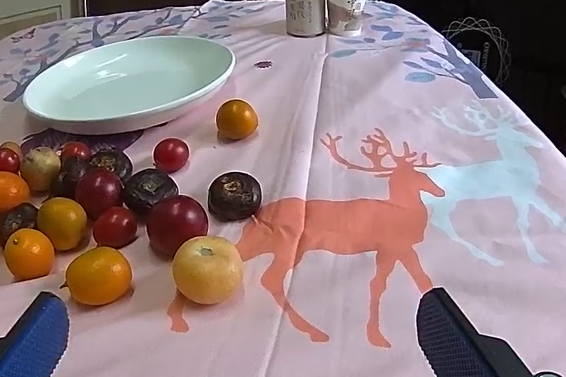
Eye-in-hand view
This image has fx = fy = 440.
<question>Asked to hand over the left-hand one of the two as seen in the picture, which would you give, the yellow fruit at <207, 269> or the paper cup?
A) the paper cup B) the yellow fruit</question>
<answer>B)</answer>
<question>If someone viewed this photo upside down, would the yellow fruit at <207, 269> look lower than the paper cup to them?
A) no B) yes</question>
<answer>A)</answer>
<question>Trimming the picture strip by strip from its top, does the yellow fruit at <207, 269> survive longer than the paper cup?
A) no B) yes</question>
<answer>B)</answer>
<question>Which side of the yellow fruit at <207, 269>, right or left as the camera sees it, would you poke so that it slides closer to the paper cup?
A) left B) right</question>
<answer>A)</answer>
